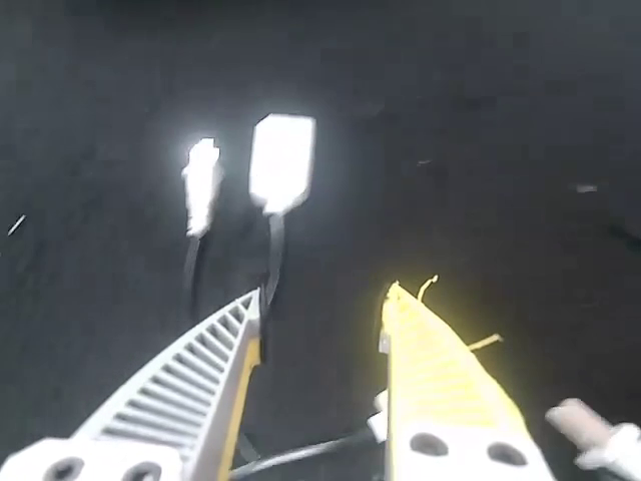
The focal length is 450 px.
[INFO] the white socket distance from lens: 0.288 metres
[INFO] range the white socket near column 282, row 163 to the white plug near column 201, row 182: 0.052 metres
[INFO] estimated depth of the white plug: 0.283 metres
[INFO] the white plug width estimate: 0.021 metres
